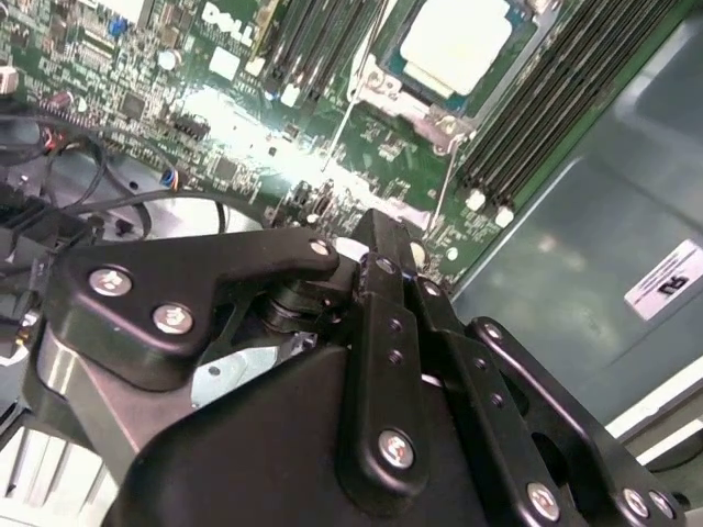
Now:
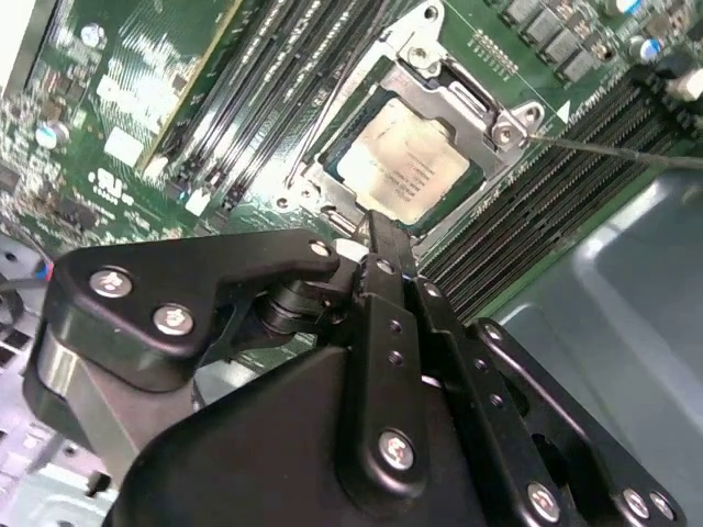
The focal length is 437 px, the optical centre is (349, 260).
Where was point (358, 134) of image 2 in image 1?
[414, 18]
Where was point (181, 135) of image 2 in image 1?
[273, 39]
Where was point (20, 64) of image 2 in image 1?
[146, 0]
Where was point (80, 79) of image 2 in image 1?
[189, 8]
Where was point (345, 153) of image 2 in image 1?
[405, 37]
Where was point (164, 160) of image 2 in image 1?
[261, 61]
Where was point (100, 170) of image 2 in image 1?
[206, 88]
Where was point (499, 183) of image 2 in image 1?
[538, 48]
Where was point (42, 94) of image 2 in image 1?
[160, 27]
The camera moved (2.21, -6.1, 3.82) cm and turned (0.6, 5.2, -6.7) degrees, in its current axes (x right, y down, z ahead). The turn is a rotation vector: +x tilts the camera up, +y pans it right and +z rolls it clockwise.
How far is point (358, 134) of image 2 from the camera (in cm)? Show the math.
Match in image 1: (414, 18)
Lens distortion: small
Without the rotation = (414, 18) rotated by (-0.6, -5.2, 6.7) degrees = (401, 34)
Shift in y = 34 - 134 = -100 px
Pixels from centre = 34 - 260 = -226 px
Depth = (focal length * move down - pixels from centre * move ahead) / shift = (437 * (-6.1) - (-226) * 3.82) / (-100) = (-2665.7 - (-863.32)) / (-100) = -1802.38 / (-100) = 18.0 cm
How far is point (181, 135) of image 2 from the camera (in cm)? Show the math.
Match in image 1: (273, 39)
Lens distortion: small
Without the rotation = (273, 39) rotated by (-0.6, -5.2, 6.7) degrees = (259, 31)
Shift in y = 31 - 135 = -104 px
Pixels from centre = 31 - 260 = -229 px
Depth = (focal length * move down - pixels from centre * move ahead) / shift = (437 * (-6.1) - (-229) * 3.82) / (-104) = (-2665.7 - (-874.78)) / (-104) = -1790.92 / (-104) = 17.2 cm
